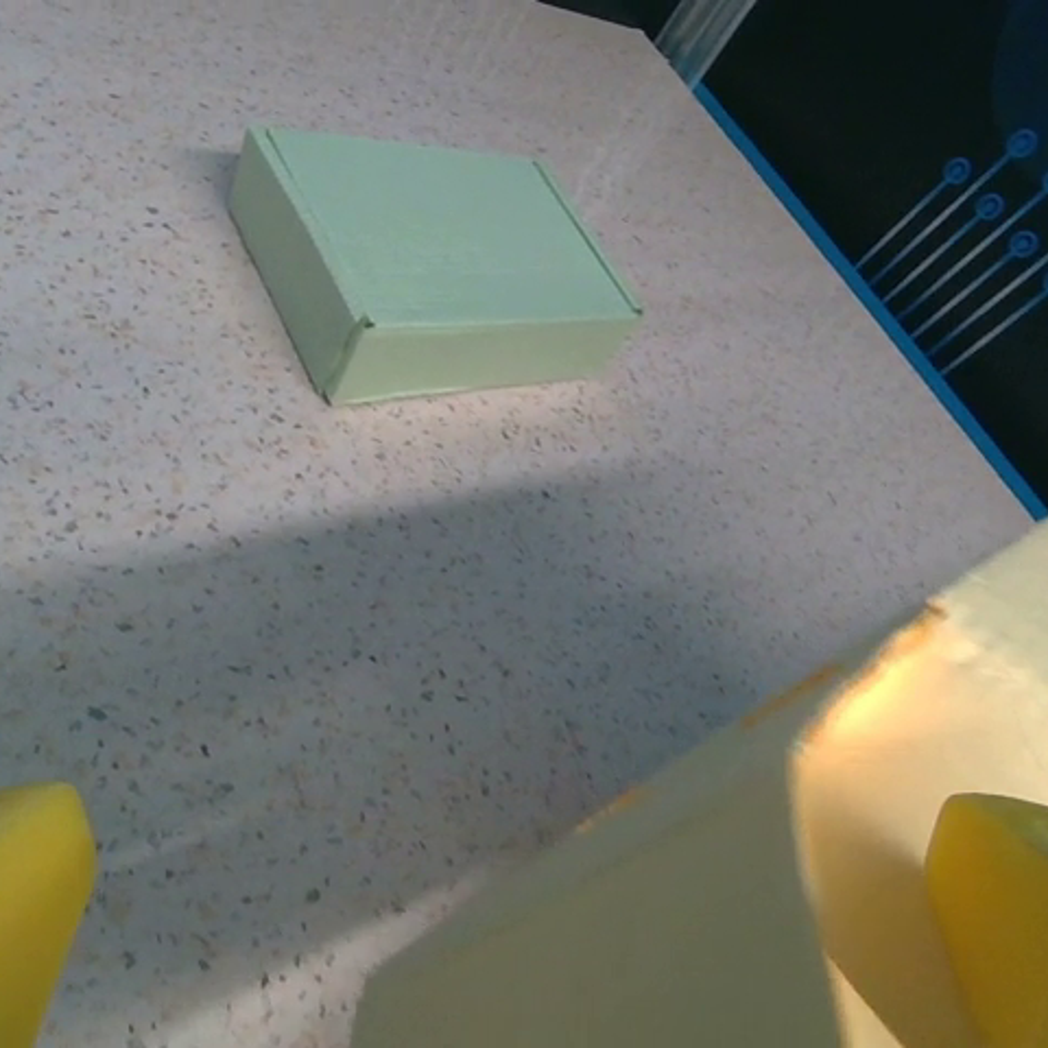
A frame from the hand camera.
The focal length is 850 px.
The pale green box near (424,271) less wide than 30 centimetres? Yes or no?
yes
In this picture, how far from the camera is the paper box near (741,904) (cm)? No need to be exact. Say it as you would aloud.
eight centimetres
